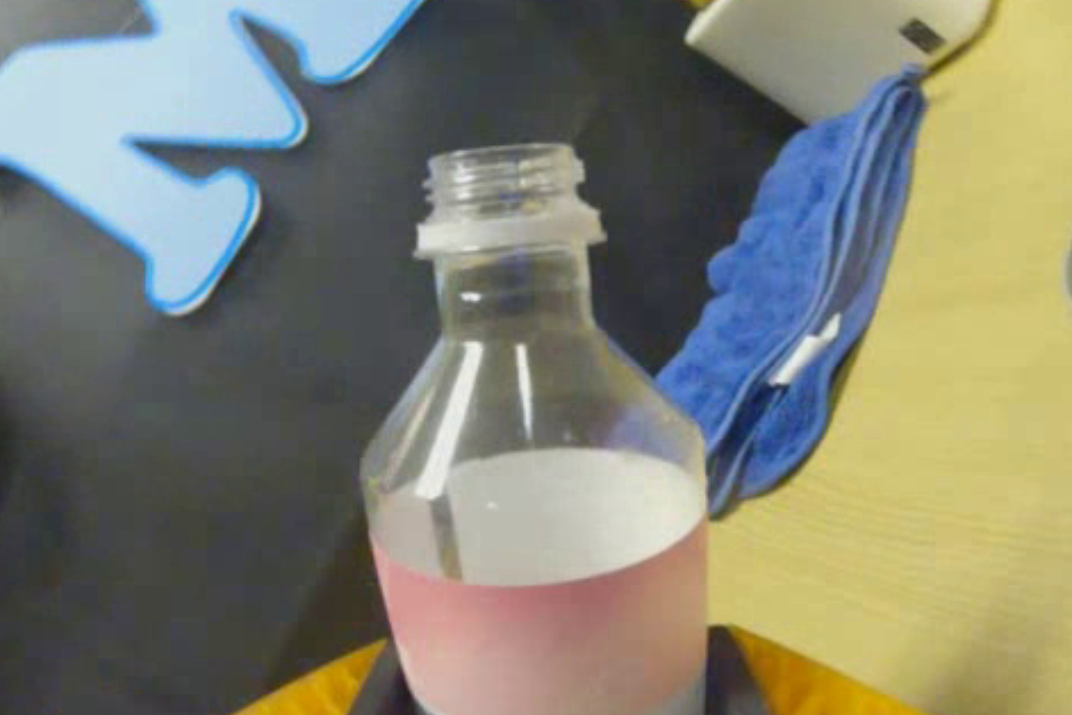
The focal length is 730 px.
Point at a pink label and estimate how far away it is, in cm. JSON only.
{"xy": [529, 656], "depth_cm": 9.9}
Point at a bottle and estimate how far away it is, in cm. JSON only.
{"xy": [540, 456], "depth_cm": 10.1}
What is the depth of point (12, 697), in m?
0.41
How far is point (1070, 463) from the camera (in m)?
0.20
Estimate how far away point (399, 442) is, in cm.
11.0
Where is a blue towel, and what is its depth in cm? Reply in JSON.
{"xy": [802, 269], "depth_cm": 44.2}
